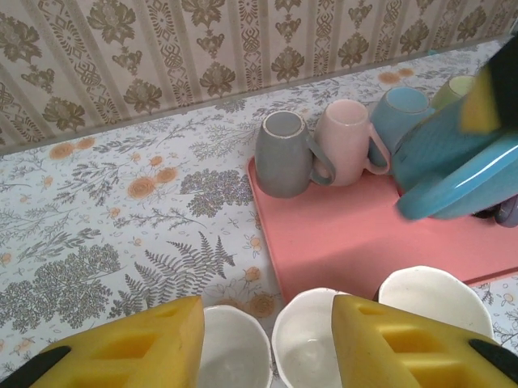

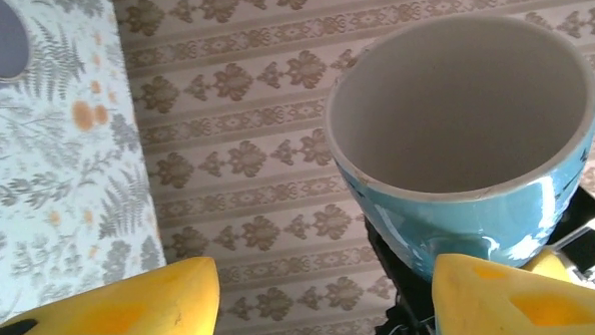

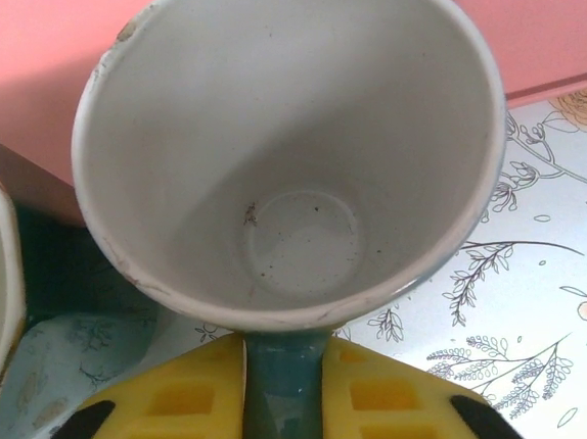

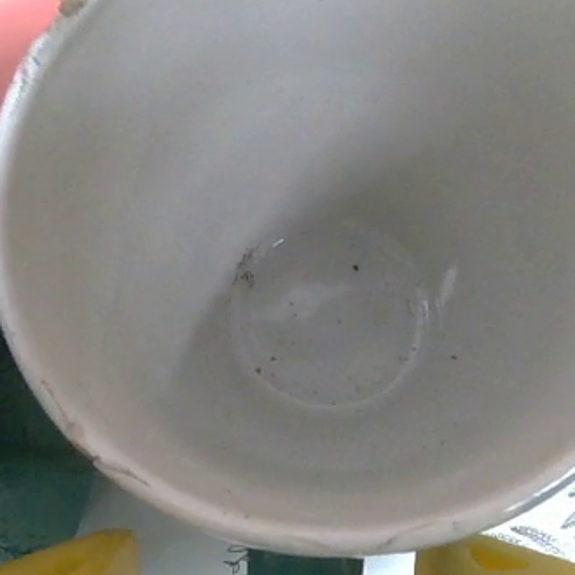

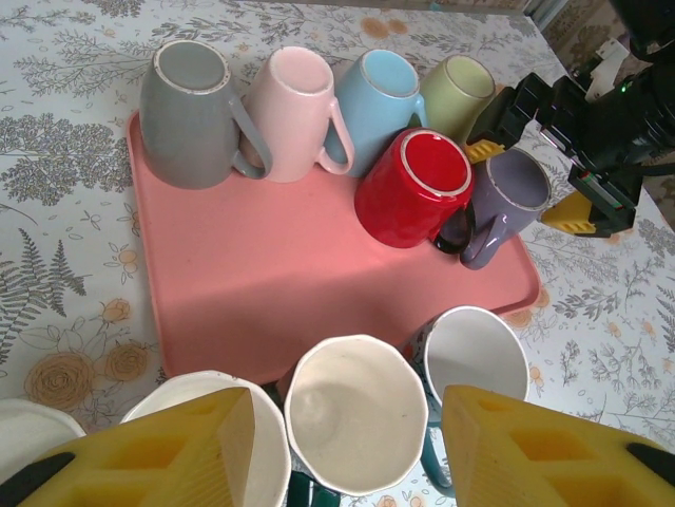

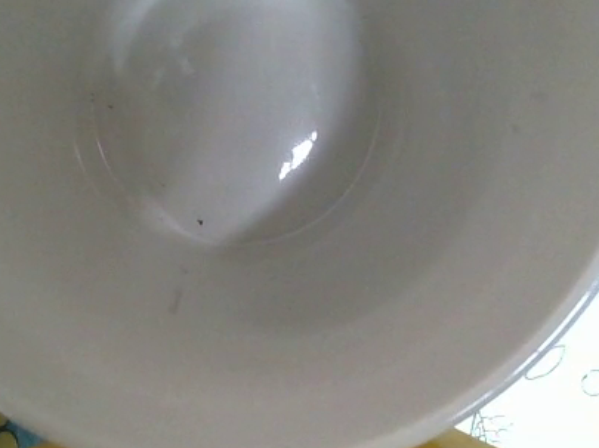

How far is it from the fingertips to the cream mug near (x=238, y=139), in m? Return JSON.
{"value_m": 0.055}

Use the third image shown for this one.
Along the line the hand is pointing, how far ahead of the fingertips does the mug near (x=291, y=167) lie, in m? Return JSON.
{"value_m": 0.071}

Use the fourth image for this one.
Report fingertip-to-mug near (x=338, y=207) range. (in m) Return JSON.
{"value_m": 0.075}

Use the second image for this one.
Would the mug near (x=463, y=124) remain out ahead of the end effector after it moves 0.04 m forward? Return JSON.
{"value": true}

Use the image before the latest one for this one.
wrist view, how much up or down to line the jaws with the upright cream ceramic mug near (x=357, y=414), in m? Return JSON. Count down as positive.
{"down_m": 0.165}

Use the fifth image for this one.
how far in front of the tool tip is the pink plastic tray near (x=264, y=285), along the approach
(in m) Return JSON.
{"value_m": 0.233}

